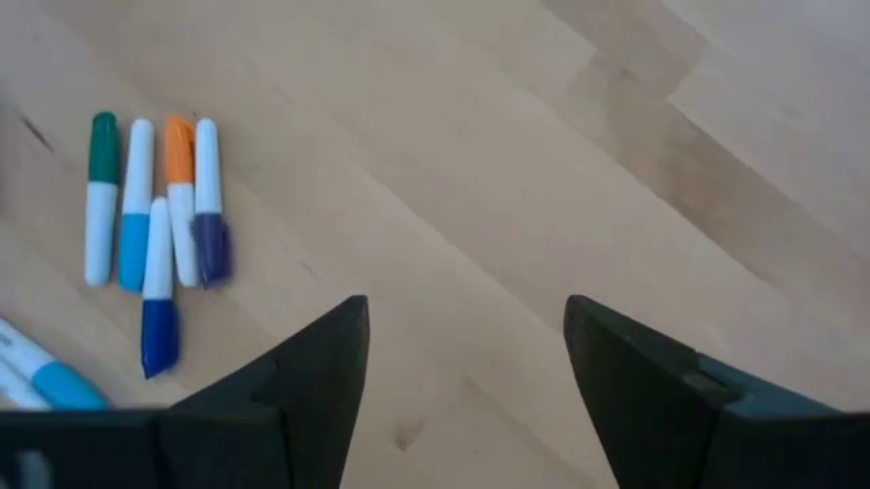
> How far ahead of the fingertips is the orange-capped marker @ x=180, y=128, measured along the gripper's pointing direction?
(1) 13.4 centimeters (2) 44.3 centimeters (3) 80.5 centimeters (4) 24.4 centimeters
1
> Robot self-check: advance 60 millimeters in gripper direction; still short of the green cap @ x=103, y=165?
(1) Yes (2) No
1
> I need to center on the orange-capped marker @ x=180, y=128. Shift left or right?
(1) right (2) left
2
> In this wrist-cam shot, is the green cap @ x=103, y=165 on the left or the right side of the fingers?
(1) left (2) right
1
